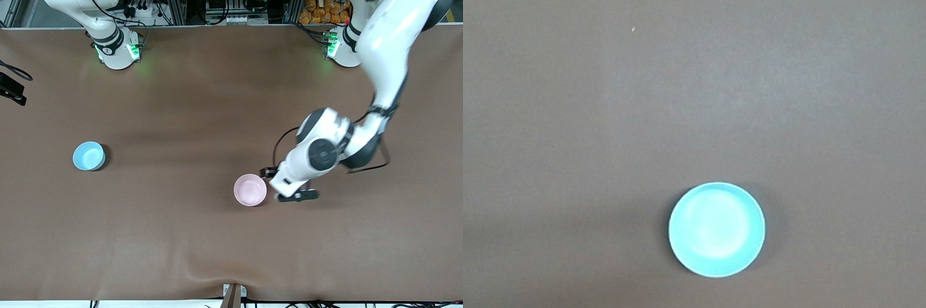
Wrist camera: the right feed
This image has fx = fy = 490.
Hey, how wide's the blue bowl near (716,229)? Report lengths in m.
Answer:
approximately 0.124 m
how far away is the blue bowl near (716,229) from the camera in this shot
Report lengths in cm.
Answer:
approximately 63.8 cm
